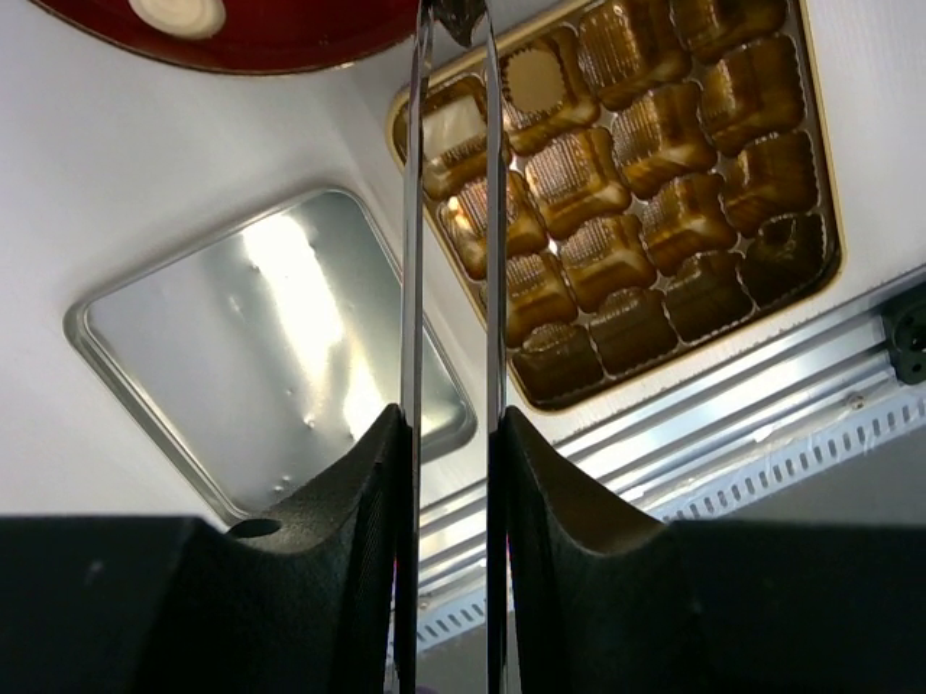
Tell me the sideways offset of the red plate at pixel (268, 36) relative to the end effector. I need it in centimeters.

left by 8.7cm

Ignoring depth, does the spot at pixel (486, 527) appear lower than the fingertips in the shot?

yes

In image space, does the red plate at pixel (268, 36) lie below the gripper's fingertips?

no

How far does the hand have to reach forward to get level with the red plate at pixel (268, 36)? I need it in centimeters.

roughly 20.1cm

